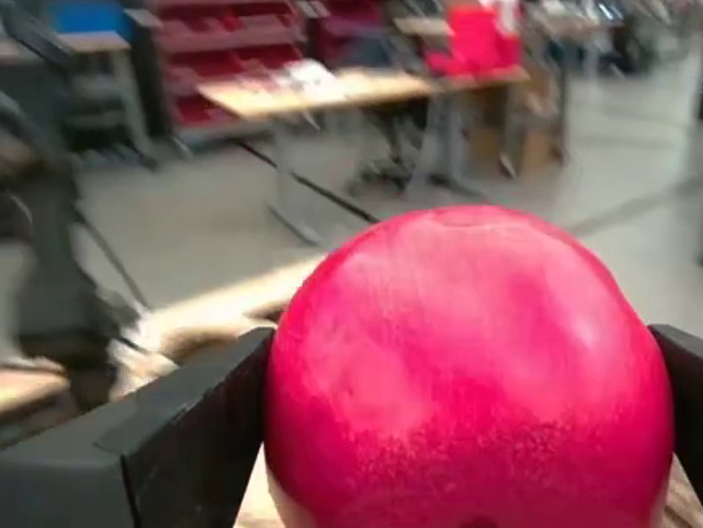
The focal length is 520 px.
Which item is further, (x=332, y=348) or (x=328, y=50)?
(x=328, y=50)

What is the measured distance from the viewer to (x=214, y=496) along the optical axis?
0.083m

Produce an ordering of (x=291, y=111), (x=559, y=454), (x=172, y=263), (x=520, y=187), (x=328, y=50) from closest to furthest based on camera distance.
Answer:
(x=559, y=454)
(x=291, y=111)
(x=172, y=263)
(x=520, y=187)
(x=328, y=50)

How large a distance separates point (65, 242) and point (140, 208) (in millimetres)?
3015

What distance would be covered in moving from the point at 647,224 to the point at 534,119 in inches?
43.83

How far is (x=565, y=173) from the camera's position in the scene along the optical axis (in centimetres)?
344.2

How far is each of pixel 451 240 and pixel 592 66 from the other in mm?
6278

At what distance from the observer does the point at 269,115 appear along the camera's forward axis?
2391 mm

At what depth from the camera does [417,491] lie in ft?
0.244

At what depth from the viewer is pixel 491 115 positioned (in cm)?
341.9

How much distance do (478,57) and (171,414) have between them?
2.994 meters

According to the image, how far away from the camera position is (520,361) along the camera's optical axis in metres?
0.075

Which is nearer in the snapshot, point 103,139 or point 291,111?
point 291,111

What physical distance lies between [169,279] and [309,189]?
1.221 m

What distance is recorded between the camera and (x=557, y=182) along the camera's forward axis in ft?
10.840

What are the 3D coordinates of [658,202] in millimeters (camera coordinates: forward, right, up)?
(2950, 1857, 374)

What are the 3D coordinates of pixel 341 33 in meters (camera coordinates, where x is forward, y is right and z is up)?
(4.377, -0.072, 1.942)

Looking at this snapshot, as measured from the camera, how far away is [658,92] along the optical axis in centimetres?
497.8

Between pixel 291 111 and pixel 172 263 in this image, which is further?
pixel 172 263

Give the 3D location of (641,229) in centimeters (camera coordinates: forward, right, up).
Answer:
(265.3, 156.6, 18.7)

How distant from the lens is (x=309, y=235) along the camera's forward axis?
9.308ft

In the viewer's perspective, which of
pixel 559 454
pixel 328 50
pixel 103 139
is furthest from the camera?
pixel 328 50

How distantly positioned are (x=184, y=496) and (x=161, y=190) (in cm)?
381.9
